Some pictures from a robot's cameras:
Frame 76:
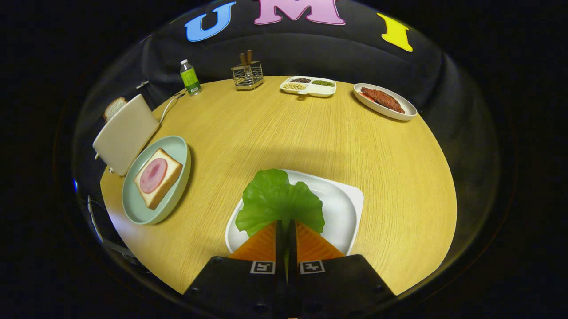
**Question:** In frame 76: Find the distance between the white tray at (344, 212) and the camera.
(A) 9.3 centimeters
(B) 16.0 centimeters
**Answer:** B

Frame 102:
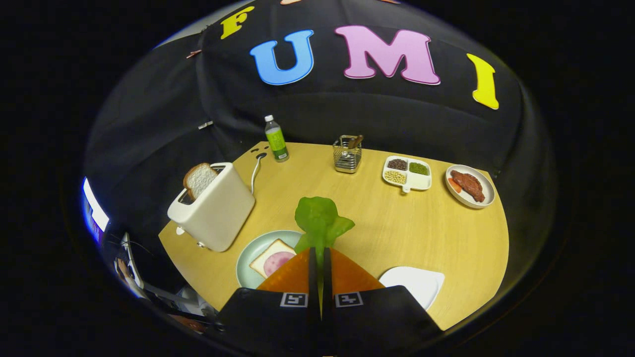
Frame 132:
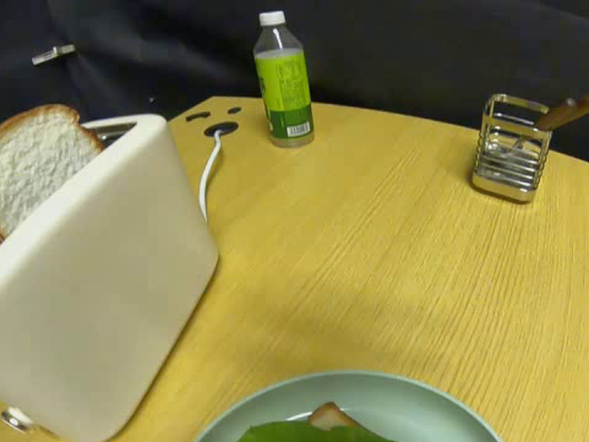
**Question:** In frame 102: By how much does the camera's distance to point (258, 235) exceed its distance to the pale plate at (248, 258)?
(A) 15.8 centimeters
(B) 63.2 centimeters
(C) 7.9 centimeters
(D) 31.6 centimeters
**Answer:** C

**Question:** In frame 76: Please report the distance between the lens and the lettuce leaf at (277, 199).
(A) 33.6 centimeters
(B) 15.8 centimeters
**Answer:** B

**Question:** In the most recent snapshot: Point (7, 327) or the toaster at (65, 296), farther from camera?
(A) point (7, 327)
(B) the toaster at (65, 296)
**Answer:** B

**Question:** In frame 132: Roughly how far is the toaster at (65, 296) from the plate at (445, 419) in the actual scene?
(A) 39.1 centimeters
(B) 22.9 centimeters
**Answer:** B

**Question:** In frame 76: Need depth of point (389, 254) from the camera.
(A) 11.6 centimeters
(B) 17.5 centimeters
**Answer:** A

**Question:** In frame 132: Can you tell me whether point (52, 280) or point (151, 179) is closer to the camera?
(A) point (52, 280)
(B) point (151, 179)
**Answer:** A

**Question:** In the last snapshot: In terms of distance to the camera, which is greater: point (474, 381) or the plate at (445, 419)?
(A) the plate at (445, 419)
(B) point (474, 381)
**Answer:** B

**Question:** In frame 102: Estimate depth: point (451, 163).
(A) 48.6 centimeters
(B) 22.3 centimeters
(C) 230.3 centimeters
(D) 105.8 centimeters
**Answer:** A

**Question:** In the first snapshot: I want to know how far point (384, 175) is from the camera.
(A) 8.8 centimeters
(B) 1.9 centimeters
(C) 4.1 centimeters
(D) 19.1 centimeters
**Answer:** D

